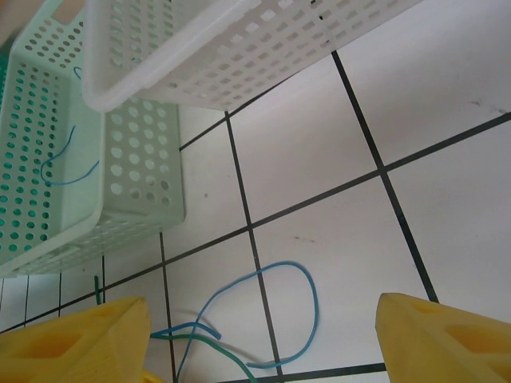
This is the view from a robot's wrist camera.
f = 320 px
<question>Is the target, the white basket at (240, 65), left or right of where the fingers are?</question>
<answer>left</answer>
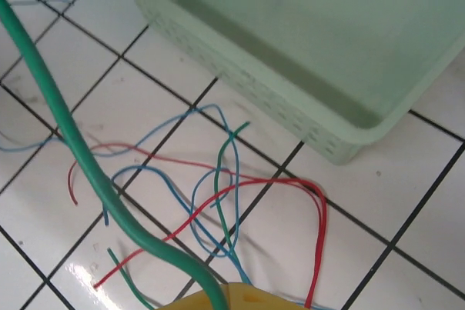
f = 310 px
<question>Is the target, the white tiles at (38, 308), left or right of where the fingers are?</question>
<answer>left</answer>
